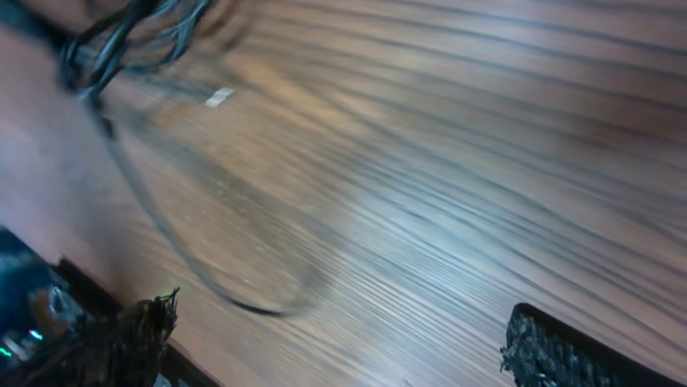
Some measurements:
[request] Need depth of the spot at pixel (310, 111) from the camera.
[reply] 16.2 cm
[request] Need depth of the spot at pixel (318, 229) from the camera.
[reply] 19.4 cm
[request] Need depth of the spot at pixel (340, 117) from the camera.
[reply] 15.5 cm
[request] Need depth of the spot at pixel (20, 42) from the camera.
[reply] 27.5 cm
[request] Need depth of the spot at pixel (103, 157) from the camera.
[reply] 29.0 cm
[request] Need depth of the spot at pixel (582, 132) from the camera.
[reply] 11.1 cm
